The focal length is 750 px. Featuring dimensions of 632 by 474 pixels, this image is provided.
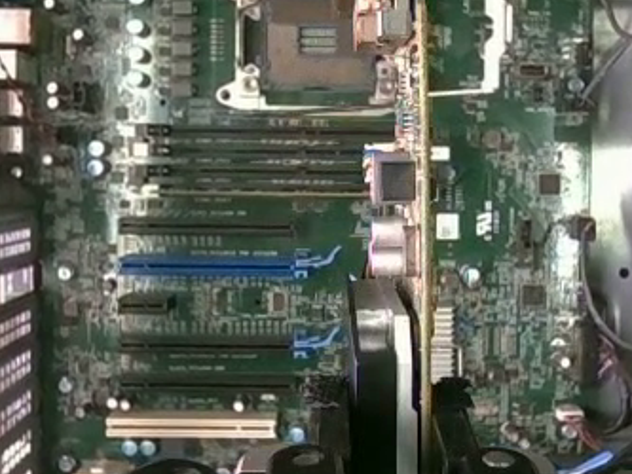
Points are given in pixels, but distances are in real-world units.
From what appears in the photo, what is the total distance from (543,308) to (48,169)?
26.5 cm

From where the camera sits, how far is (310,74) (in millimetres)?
378

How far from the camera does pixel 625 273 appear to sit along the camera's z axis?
402mm

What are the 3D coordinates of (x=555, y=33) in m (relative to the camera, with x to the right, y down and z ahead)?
(0.124, -0.106, 0.376)

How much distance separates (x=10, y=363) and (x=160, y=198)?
0.104 meters

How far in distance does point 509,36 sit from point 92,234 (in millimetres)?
229

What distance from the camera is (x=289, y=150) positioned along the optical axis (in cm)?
38.2

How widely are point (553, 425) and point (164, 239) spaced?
0.738 feet

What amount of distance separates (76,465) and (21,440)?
1.48 inches

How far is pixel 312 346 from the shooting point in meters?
0.390

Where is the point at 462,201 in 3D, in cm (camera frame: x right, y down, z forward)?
(7.6, -1.9, 38.4)

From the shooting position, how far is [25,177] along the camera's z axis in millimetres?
383

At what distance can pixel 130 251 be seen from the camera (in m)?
0.390

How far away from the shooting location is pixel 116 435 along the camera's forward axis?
15.36 inches

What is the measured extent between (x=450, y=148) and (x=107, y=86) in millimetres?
179

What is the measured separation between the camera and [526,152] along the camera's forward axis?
38.2 cm

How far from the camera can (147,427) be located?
1.279 ft

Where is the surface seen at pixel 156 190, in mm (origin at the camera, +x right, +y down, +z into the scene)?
(-81, -24, 383)
